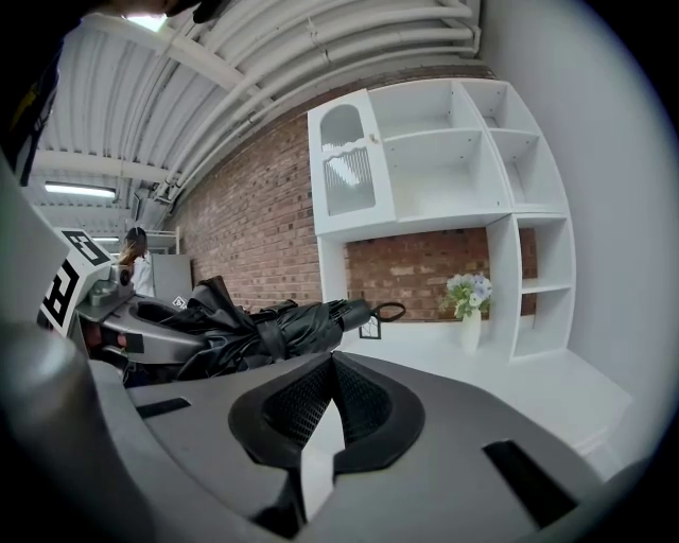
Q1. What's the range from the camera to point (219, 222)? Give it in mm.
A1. about 1386 mm

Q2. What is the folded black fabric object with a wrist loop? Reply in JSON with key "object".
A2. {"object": "umbrella"}

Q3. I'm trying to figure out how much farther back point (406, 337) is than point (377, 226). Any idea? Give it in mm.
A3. about 160 mm

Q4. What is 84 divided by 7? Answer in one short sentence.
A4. 84 divided by 7 is 12.

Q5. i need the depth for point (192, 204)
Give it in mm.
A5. about 1693 mm

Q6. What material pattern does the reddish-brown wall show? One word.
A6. Brick

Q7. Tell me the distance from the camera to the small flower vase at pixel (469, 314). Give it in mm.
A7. about 455 mm

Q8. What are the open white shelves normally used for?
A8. Storing or displaying things

